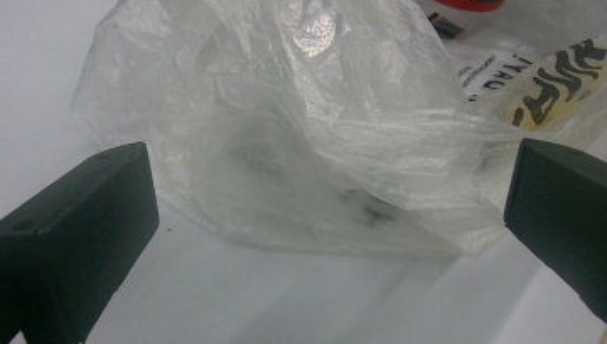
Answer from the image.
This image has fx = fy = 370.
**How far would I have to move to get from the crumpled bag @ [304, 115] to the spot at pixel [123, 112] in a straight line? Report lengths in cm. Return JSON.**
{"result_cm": 10.1}

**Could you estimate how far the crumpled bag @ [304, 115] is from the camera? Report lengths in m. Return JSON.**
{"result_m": 0.089}

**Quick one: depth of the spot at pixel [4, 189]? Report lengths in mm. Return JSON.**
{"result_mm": 151}

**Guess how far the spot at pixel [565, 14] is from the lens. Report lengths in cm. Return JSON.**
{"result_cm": 27.1}

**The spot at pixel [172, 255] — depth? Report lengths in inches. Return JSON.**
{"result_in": 5.6}

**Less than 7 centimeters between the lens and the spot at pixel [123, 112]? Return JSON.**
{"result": false}

